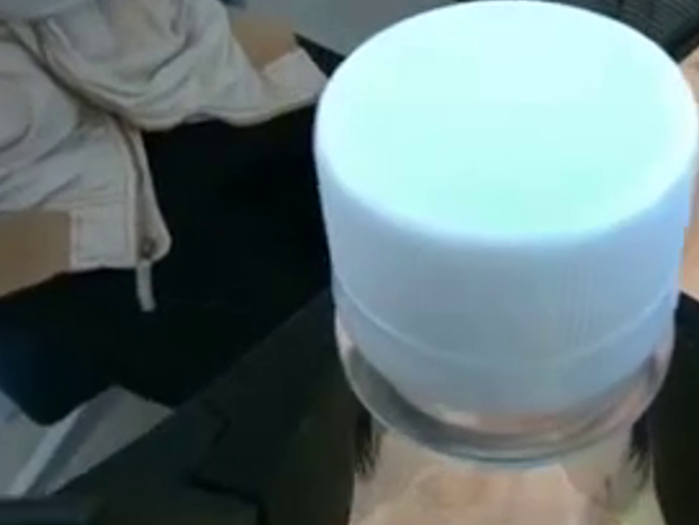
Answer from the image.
Judging by the image, how wide do you think the white cap seen at (x=507, y=114) is?
My estimate is 3.0 cm.
